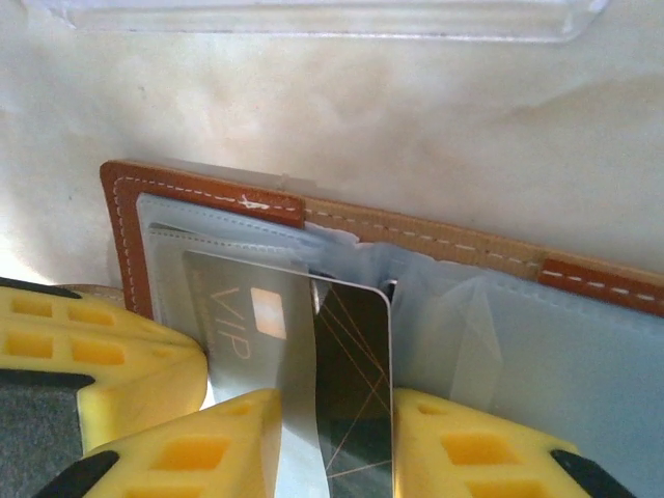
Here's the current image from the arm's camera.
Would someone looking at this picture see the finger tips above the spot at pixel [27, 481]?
Yes.
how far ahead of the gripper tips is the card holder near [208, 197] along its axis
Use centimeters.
The approach-axis offset between the TCP and the card holder near [208, 197] is 1.9 centimeters.
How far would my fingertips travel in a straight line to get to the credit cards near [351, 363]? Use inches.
Straight-line range from the fingertips to the credit cards near [351, 363]: 0.7 inches.
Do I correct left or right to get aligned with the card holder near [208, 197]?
To bring the tool in line with the card holder near [208, 197], nudge it left.
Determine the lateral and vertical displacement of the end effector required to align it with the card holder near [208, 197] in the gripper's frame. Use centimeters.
Aligning the claw with the card holder near [208, 197] in the end effector's frame takes 2.8 centimeters to the left and 4.4 centimeters up.
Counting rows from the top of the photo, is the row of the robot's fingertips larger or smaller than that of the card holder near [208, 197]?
The row number is larger for the robot's fingertips.
